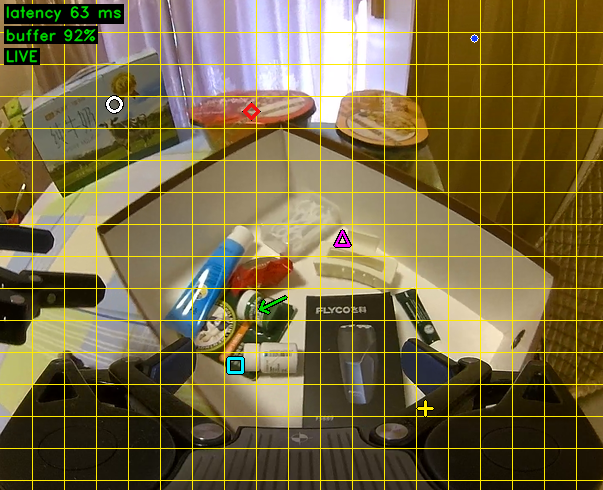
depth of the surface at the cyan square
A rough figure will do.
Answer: That's 0.27 metres.
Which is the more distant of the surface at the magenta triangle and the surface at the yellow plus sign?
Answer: That's the surface at the magenta triangle.
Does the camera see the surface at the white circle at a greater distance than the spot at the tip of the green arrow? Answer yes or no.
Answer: Yes
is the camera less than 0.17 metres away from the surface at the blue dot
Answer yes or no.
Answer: No
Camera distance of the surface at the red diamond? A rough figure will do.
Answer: Roughly 0.44 metres.
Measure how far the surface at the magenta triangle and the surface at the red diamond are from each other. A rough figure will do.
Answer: The distance is about 0.24 metres.
